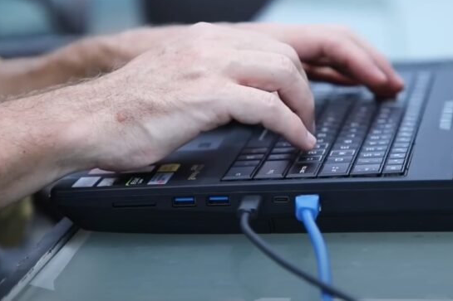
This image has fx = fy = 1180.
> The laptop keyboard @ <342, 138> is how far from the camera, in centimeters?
75.3 centimeters
